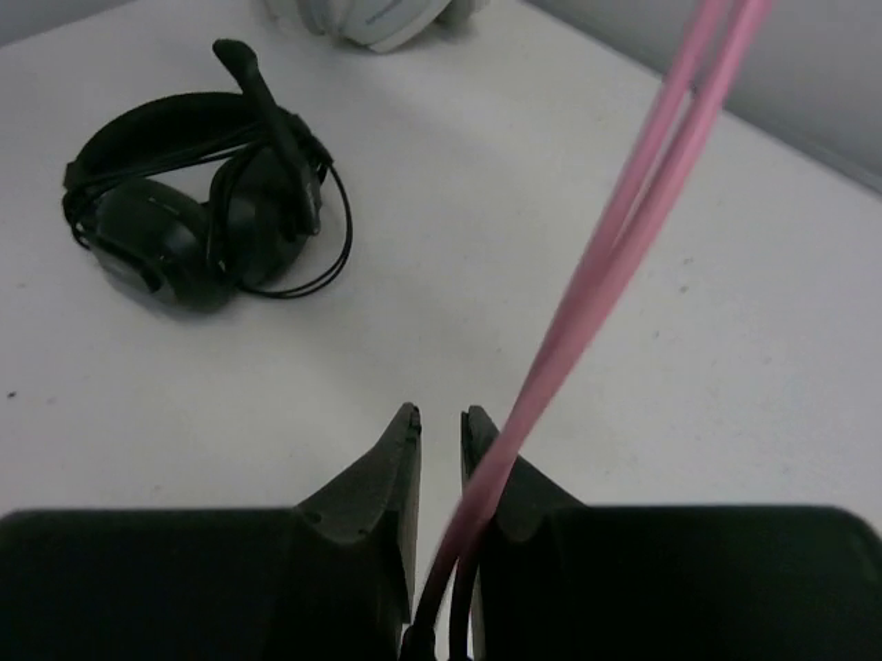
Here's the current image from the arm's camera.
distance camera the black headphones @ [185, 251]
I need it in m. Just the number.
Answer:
0.292
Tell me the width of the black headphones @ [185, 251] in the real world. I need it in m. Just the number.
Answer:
0.153
